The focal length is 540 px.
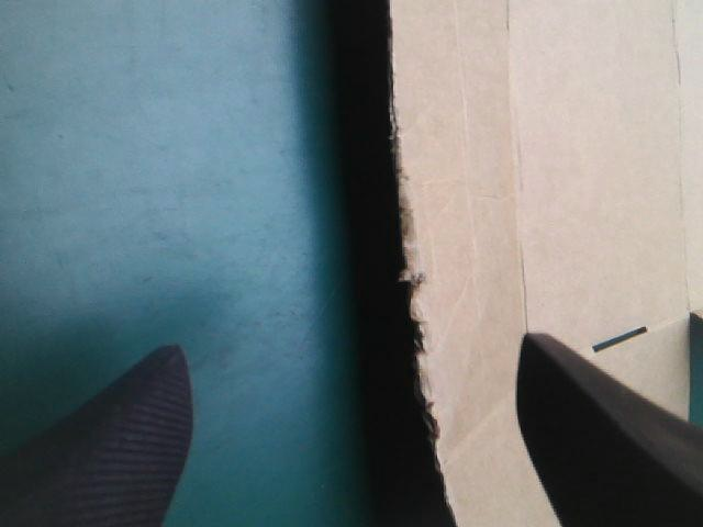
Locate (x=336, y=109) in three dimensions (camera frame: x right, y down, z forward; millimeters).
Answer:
(-4, -47, 201)

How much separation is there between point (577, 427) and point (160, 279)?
0.120 metres

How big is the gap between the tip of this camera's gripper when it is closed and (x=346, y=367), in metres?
0.085

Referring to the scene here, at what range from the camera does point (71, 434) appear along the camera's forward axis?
8.2cm

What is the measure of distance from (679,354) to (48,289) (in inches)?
14.72

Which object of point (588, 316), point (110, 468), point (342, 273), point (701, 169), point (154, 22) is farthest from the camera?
point (701, 169)

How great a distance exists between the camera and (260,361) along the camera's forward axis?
0.603 ft

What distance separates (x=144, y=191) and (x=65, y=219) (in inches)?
0.88

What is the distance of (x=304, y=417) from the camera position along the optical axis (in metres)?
0.194

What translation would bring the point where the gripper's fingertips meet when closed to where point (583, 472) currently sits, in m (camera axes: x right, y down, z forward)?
(0.038, 0.008, -0.029)

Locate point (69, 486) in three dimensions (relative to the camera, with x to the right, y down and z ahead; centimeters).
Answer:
(-3.6, 3.3, 7.2)

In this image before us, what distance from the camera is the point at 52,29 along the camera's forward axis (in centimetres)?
14.7

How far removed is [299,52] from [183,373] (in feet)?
0.403

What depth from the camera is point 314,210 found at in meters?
0.195

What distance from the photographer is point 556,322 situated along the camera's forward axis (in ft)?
0.924

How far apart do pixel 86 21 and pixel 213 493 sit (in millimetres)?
148

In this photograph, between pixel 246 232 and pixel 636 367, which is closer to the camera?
pixel 246 232

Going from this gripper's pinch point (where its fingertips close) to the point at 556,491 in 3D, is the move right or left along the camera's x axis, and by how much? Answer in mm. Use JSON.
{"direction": "right", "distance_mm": 37}

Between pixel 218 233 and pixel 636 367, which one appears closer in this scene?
pixel 218 233

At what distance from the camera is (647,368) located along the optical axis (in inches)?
13.28

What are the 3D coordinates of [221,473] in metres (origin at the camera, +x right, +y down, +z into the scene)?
(-0.041, 0.078, 0.179)

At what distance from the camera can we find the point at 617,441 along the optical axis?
80mm

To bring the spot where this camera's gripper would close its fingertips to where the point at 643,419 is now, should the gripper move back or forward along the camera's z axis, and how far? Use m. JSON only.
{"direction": "back", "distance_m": 0.038}

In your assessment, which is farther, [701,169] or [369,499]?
[701,169]

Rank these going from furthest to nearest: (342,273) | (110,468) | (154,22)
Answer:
(342,273) > (154,22) > (110,468)

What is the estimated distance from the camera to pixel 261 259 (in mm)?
183

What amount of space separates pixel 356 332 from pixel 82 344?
0.094m
